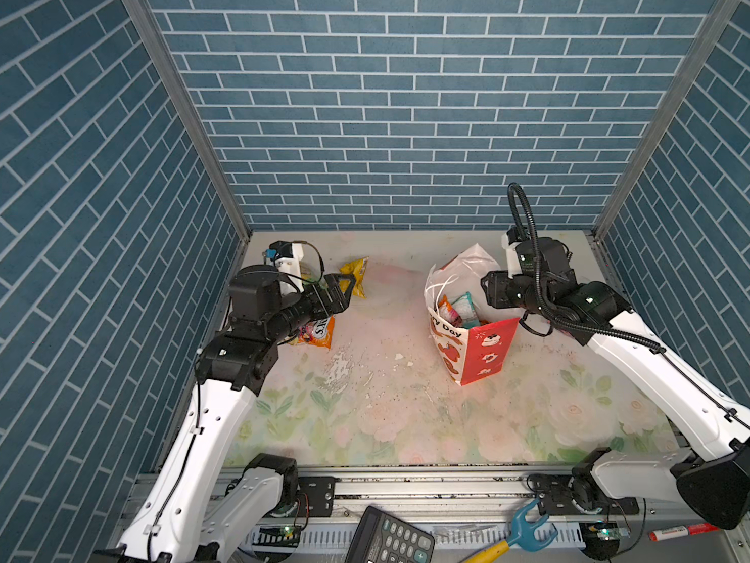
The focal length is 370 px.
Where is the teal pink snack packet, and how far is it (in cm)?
(462, 311), 96.8 cm
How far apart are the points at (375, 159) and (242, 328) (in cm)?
69.1
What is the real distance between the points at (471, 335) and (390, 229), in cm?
64.9
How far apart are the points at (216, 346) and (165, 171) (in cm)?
59.1
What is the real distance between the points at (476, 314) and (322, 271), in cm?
50.4
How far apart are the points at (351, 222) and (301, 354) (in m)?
0.49
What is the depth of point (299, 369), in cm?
93.9
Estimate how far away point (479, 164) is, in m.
1.09
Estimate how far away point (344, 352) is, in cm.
96.9
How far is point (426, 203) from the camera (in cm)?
120.3
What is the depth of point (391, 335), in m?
1.00
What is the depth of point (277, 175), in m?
1.12
